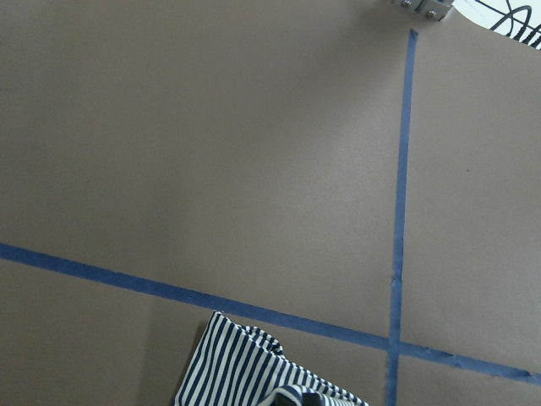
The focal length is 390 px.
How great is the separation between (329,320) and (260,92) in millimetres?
215

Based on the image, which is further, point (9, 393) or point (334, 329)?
point (334, 329)

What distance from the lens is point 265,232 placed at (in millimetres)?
326

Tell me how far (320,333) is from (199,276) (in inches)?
4.14

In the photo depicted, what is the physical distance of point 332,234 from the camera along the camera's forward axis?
0.340 metres

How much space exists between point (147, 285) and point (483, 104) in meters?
0.402

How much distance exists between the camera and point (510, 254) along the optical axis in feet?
1.246

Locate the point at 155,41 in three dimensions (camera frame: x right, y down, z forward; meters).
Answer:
(-0.107, -0.152, 0.363)

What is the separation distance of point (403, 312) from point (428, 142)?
0.177 metres

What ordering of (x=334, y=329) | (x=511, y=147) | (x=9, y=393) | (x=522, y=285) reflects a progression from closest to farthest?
(x=9, y=393)
(x=334, y=329)
(x=522, y=285)
(x=511, y=147)

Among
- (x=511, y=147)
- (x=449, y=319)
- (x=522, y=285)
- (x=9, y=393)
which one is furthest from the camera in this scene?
(x=511, y=147)

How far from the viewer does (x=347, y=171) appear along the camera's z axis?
36.6 cm

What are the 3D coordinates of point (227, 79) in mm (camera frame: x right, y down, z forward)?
(-40, -118, 369)

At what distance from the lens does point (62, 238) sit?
0.286 metres

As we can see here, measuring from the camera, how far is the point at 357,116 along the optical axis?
15.39 inches

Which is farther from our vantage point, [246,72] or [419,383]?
[246,72]

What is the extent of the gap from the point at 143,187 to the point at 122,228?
37mm

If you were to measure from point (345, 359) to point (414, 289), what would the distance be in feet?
0.293

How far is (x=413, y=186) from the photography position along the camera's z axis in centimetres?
37.9

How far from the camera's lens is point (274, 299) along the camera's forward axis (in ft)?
1.013

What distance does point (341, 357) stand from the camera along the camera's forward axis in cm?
30.6

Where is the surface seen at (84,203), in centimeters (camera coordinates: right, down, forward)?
(-14.1, -0.1, 29.8)

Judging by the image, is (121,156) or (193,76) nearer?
(121,156)
